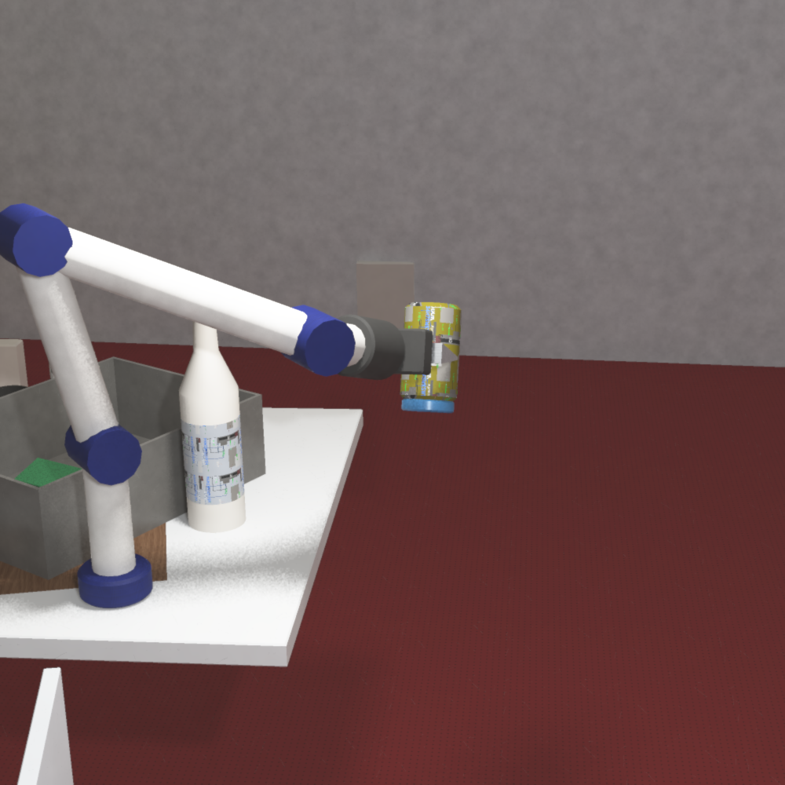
Operator: If you measured straight from the jar at (442, 375) to the spot at pixel (281, 206) with a ruler, what would you get? Answer in a sentence.
Robot: distance from the jar at (442, 375) to the spot at pixel (281, 206) is roughly 3.30 m
Operator: Roughly how far is the spot at pixel (184, 508) from the bottle at (211, 438) in the actual scene? Answer in a sentence.
Robot: Taking depth into account, the spot at pixel (184, 508) and the bottle at (211, 438) are 0.15 m apart.
Operator: Say the depth of the bottle at (211, 438). Answer in a sentence.
Robot: Along the camera's viewing axis, the bottle at (211, 438) is 1.87 m out.
Operator: What distance separates the spot at pixel (163, 414) from the camera? Answer in a sentence.
Robot: By my estimate, the spot at pixel (163, 414) is 2.19 m from the camera.
Operator: Which of the spot at pixel (184, 508) and the spot at pixel (524, 771) is the camera farther from? Answer in a sentence.
Robot: Comparing how far the spot at pixel (184, 508) and the spot at pixel (524, 771) are from the camera, the farther is the spot at pixel (524, 771).
Operator: Tell me the distance from the viewpoint to the spot at pixel (281, 206). Answer in a sentence.
Robot: The z-distance from the camera to the spot at pixel (281, 206) is 5.10 m.
Operator: What is the distance between the camera and the jar at (442, 375)? Answer in a sentence.
Robot: From the lens, the jar at (442, 375) is about 1.89 m away.
Operator: What is the direct line distance between the spot at pixel (163, 414) and the spot at pixel (432, 293)? Answer in a sentence.
Robot: Measured point to point, the spot at pixel (163, 414) and the spot at pixel (432, 293) are 2.99 m apart.
